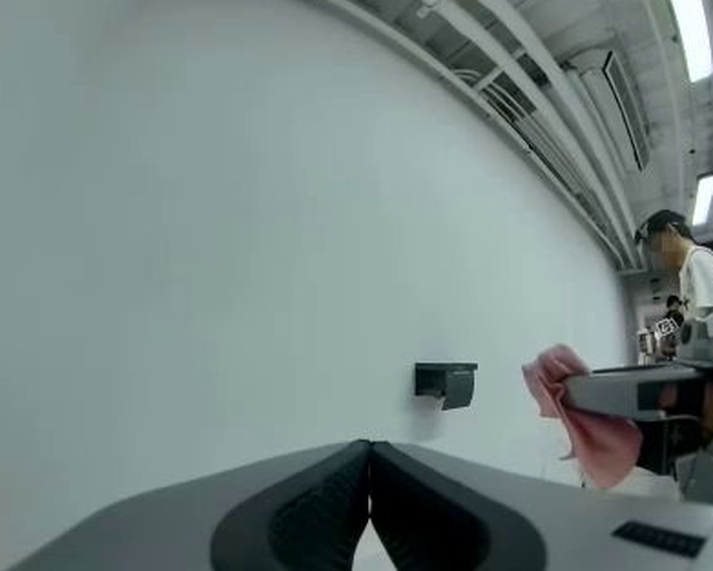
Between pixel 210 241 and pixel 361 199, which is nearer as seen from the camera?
pixel 210 241

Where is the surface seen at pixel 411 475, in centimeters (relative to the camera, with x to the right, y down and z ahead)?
(1.7, 6.0, 7.4)

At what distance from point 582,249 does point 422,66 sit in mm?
2078

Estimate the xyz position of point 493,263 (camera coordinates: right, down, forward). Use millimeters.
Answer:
(602, -104, 1140)

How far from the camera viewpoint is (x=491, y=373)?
978 millimetres

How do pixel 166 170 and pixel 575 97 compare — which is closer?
pixel 166 170

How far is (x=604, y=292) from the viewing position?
91.86 inches

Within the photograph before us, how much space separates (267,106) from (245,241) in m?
0.438

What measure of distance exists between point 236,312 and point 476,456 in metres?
0.945

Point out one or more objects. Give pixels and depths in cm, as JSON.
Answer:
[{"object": "black wall holder", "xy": [447, 384], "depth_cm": 70.5}, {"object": "cloth", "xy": [580, 416], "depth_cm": 15.3}]

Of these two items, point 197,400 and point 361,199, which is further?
point 361,199

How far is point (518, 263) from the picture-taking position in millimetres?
1283

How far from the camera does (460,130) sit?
1283mm

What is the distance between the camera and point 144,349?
1.496 feet

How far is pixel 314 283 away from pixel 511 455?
1.095 m

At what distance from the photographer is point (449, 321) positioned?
90.7cm

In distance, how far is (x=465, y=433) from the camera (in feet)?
2.749

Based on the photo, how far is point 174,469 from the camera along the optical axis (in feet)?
1.385
